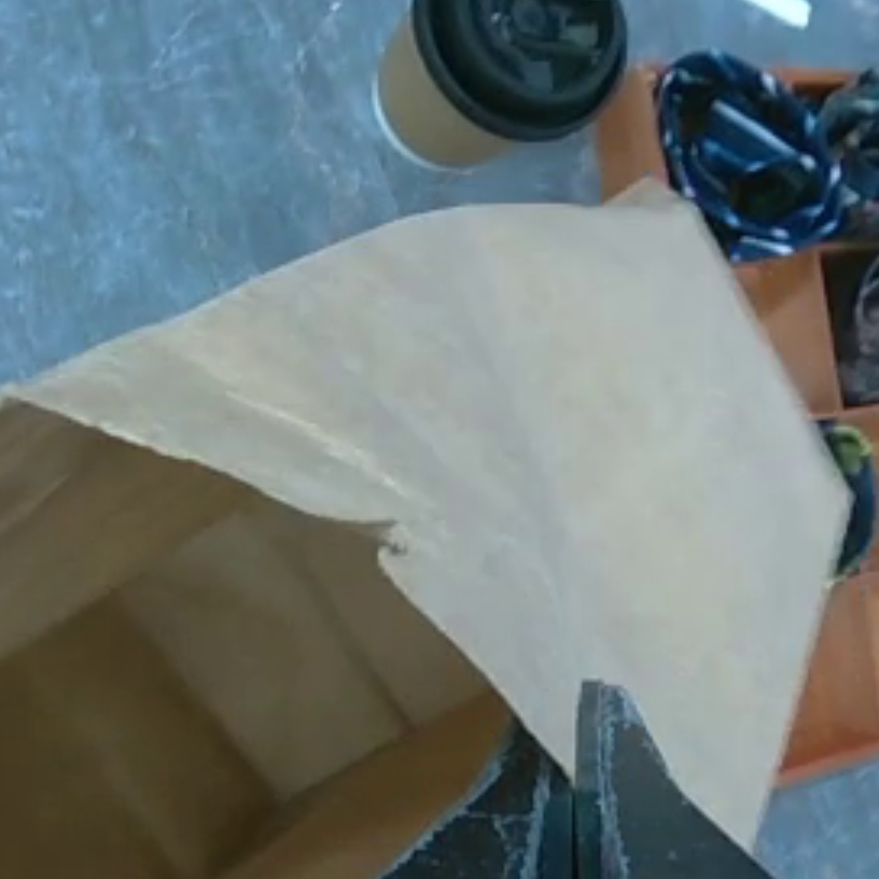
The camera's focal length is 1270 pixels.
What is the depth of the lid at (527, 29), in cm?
50.2
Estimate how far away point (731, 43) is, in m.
0.670
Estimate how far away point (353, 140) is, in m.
0.561
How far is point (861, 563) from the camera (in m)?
0.624
